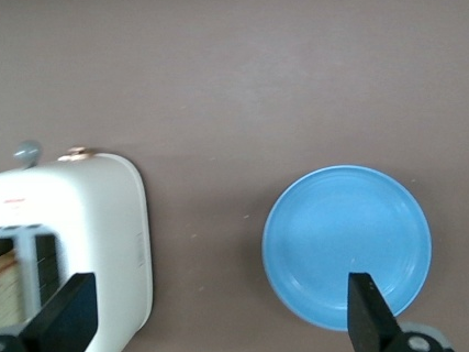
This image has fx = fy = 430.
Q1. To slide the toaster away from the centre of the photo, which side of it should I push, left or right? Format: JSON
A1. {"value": "right"}

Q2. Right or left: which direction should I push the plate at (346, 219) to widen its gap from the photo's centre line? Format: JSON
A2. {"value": "right"}

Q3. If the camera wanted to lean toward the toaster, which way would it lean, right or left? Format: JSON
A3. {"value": "left"}

